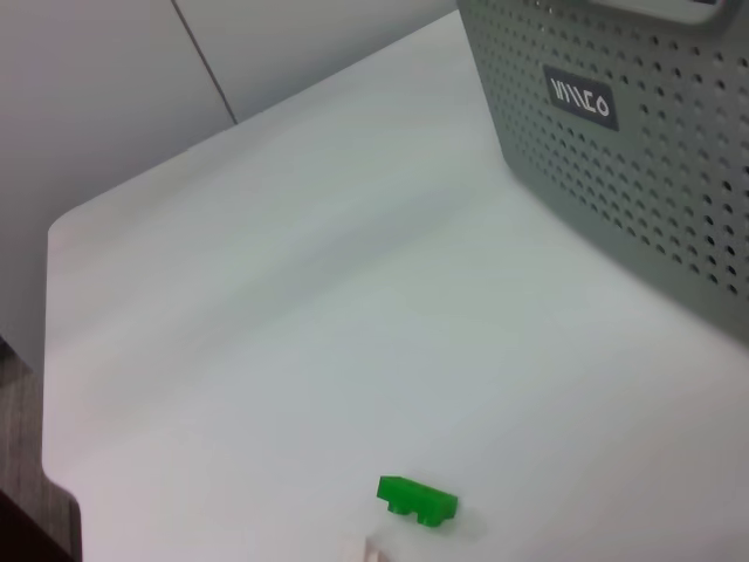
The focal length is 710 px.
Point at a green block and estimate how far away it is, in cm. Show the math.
Pixel: (406, 497)
Endpoints: (378, 488), (455, 516)
Apparent size = √((455 - 378)² + (516 - 488)²) = 82 px
True size ≈ 3.5 cm
Depth = focal length · true size / apparent size = 710 · 3.5 / 82 = 30.3 cm
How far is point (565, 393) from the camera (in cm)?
33.3
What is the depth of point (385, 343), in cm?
40.5
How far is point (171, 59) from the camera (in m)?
0.774
